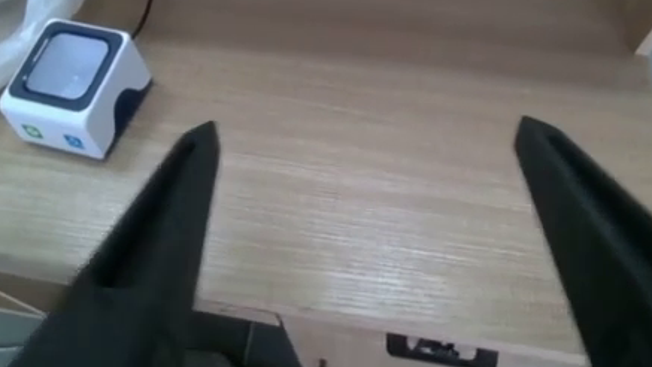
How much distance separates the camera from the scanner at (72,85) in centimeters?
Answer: Approx. 43.4 centimeters.
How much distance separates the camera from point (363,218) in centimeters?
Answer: Approx. 42.5 centimeters.
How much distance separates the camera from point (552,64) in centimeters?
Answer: Approx. 51.6 centimeters.
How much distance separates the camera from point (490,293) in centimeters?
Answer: Approx. 39.6 centimeters.
